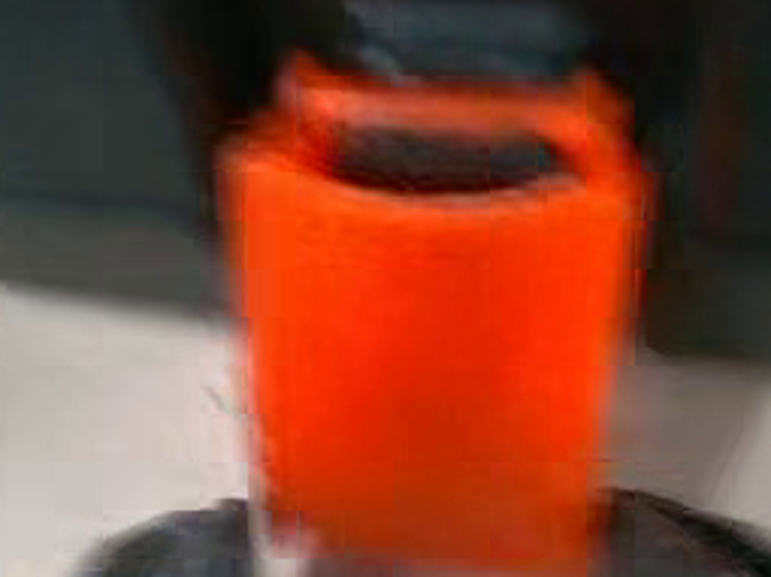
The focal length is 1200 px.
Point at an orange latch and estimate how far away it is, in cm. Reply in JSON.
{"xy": [433, 309], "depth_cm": 7.9}
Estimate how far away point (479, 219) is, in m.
0.075
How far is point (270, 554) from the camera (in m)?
0.115
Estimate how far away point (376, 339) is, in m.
0.081
